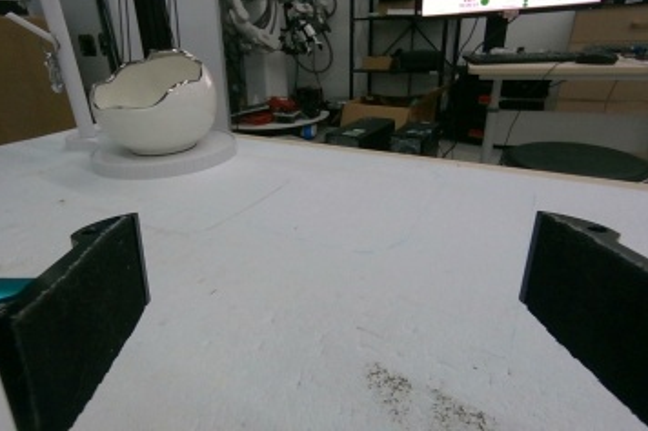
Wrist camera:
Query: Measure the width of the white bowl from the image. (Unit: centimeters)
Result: 12.4 cm.
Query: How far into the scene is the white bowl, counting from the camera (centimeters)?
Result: 39.3 cm.
